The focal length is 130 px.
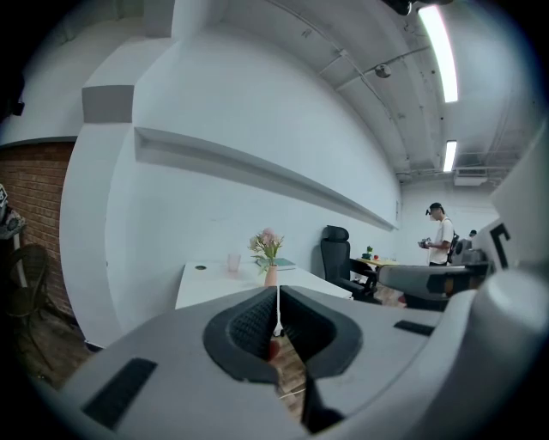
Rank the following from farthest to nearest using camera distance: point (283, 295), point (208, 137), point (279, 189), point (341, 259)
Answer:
1. point (341, 259)
2. point (279, 189)
3. point (208, 137)
4. point (283, 295)

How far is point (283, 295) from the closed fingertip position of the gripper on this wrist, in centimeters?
1.6

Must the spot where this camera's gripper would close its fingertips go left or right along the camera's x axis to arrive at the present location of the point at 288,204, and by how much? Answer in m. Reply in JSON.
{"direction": "right", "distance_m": 0.102}

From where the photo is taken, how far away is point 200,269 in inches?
25.57

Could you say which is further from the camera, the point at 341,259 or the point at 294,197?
the point at 341,259

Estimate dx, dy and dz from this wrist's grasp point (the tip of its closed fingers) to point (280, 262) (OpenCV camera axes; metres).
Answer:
(0.030, 0.268, 0.843)

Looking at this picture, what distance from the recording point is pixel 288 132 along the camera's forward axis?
2.954ft

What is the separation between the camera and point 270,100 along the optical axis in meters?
0.805

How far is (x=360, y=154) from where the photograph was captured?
1.593 m

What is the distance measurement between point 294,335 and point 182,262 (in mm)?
883

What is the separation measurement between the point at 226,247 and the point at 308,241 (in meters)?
0.774

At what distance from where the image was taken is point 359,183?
1.533 meters

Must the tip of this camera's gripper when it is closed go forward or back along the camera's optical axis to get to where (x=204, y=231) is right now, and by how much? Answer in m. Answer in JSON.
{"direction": "forward", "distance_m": 0.660}

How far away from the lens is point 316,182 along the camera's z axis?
1.084 m

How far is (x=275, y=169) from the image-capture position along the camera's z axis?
948 millimetres

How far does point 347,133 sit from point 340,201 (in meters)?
0.944

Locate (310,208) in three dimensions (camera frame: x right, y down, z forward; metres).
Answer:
(0.336, -0.117, 1.246)

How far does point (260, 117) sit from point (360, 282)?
206.3 centimetres

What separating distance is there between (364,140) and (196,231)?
262.0cm

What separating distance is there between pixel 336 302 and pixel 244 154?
0.868 meters

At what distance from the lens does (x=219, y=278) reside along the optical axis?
60.3 cm

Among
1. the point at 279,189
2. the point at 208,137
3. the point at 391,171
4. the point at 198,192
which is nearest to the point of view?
the point at 208,137

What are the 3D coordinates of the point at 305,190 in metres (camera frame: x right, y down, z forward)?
(0.288, -0.289, 1.212)

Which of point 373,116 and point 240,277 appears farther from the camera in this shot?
point 373,116

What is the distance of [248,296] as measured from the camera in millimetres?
86

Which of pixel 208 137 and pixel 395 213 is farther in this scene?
pixel 395 213

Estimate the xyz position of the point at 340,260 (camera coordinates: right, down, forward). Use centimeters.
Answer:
(70.5, 44.1, 128.4)
